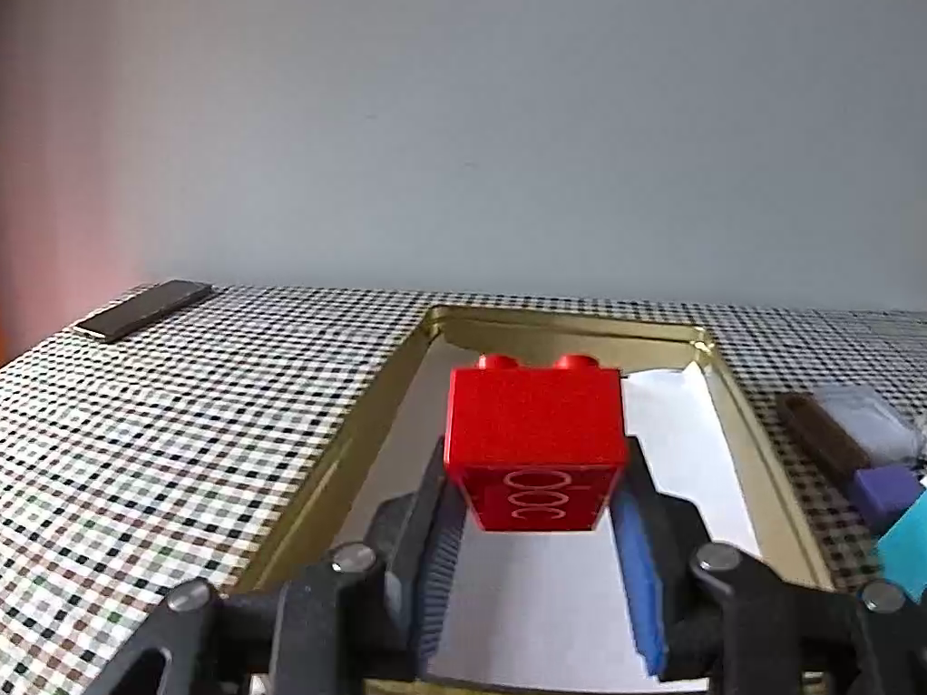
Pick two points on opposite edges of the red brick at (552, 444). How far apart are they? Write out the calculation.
Real size: about 3.1 cm
Endpoints: (444, 444), (627, 444)
Apparent size = 627 - 444 = 183 px
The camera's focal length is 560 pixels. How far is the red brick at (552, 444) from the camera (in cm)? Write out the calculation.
Distance = focal length * real size / apparent size = 560 * 3.1 / 183 = 9.5 cm
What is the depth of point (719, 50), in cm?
50.9
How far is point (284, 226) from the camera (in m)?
0.570
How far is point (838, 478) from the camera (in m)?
0.275
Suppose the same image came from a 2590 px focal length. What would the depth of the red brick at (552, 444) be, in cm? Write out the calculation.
Distance = focal length * real size / apparent size = 2590 * 3.1 / 183 = 43.9 cm
